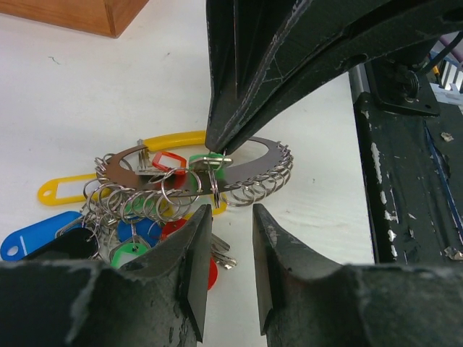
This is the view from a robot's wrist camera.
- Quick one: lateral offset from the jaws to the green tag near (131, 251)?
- Left 59 mm.
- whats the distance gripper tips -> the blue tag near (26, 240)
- Approx. 129 mm.
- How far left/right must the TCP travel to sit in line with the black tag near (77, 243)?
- Left 93 mm.
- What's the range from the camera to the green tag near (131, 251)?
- Approx. 165 mm.
